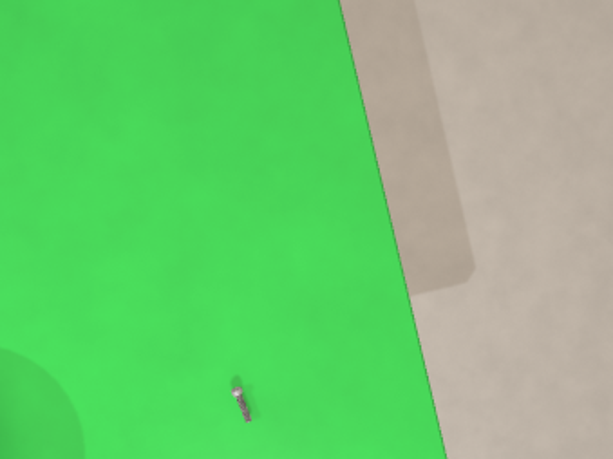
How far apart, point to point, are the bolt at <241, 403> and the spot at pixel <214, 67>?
About 23.5 centimetres apart.
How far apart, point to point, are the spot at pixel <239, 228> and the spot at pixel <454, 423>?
About 92.2 centimetres apart.
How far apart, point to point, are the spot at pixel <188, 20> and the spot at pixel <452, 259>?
About 87.0 centimetres apart.
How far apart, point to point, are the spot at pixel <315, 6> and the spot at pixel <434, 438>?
About 31.5 centimetres apart.
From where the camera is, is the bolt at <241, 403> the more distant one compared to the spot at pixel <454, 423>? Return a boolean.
false
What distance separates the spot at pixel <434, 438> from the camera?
I'd say 45.3 centimetres.
